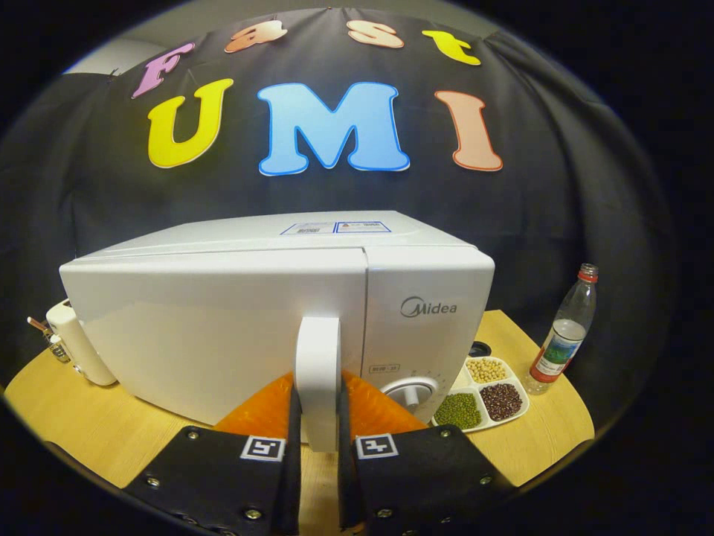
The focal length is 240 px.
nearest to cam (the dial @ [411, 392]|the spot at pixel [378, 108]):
dial @ [411, 392]
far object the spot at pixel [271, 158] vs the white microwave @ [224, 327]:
spot at pixel [271, 158]
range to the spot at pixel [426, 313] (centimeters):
11.8
